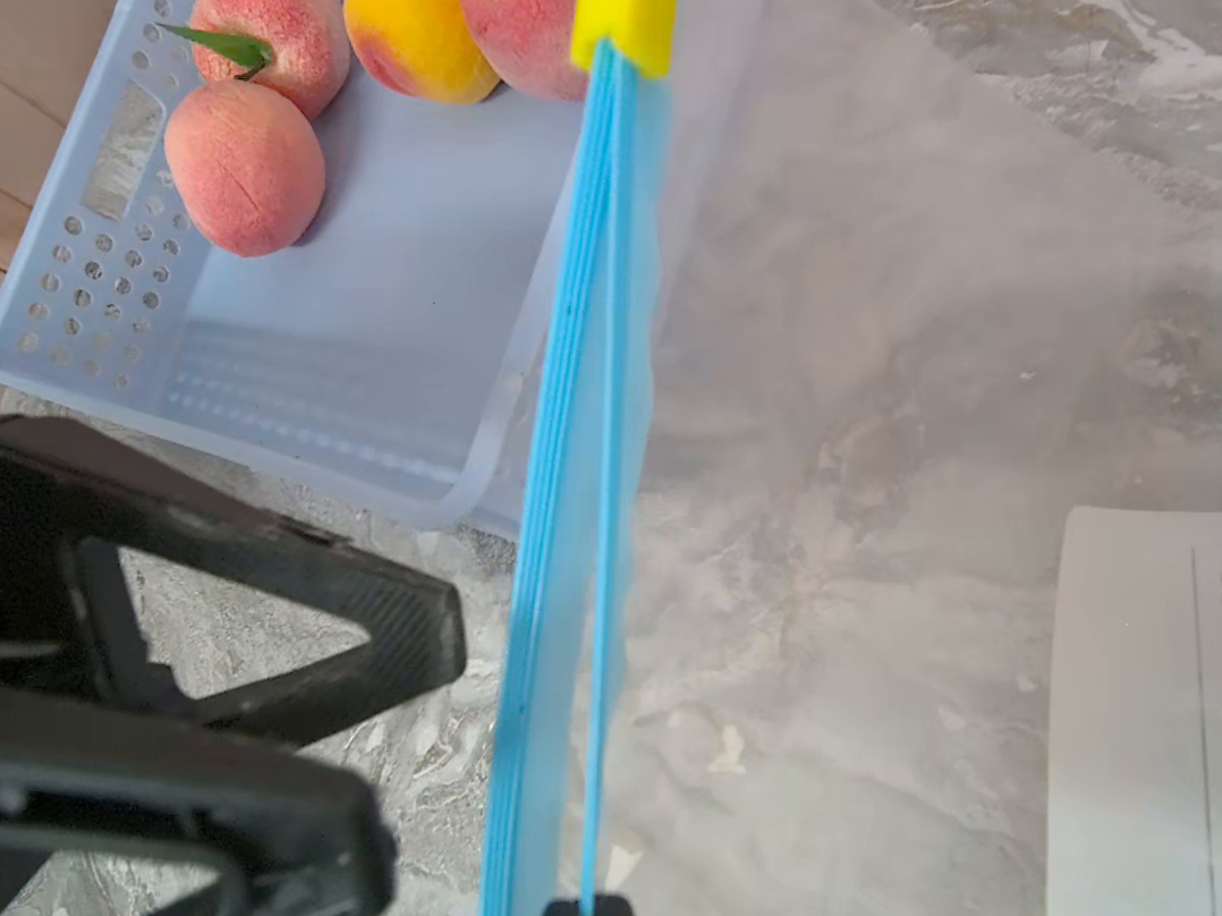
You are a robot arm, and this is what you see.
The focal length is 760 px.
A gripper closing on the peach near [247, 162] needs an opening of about 67 mm.
